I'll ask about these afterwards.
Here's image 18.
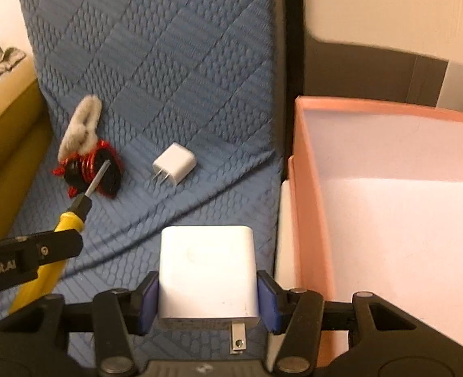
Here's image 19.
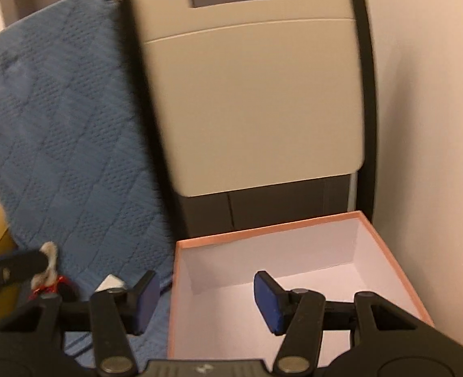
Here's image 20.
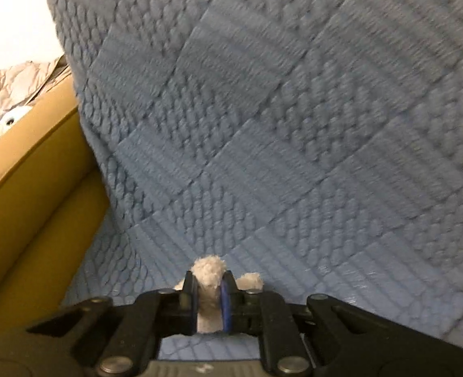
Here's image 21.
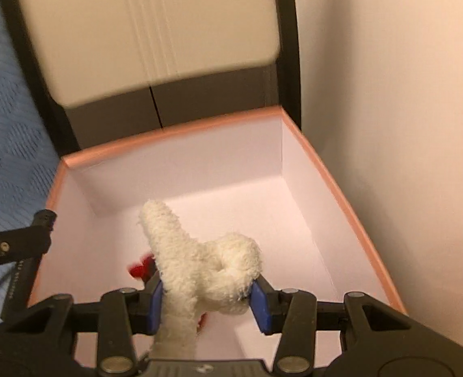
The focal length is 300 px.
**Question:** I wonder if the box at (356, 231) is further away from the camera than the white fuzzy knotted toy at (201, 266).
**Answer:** Yes

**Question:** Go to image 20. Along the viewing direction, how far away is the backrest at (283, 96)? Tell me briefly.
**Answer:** 19.2 cm or so.

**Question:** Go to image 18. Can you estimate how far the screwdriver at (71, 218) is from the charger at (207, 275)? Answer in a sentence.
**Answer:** The distance is about 11.4 cm.

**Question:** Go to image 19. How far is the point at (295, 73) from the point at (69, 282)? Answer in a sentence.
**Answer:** The distance is about 56.1 cm.

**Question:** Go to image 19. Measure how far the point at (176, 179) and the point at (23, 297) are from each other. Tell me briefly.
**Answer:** Estimated: 44.4 cm.

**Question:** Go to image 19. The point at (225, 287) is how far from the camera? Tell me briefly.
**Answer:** Roughly 51.8 cm.

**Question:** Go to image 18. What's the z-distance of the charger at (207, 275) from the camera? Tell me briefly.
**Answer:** Roughly 12.7 cm.

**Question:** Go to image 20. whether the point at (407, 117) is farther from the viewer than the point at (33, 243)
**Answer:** No

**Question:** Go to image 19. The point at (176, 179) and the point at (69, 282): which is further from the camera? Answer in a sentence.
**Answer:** The point at (69, 282) is the more distant one.

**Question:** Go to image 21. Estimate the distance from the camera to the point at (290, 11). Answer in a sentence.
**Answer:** I'd say 32.0 cm.

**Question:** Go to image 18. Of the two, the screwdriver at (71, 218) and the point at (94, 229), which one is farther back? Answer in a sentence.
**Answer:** The point at (94, 229) is further away.

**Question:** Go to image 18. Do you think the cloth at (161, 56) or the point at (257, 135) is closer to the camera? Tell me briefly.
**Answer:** Closer: the cloth at (161, 56)

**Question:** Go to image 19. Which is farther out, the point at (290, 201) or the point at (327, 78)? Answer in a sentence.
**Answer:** The farther one is the point at (290, 201).

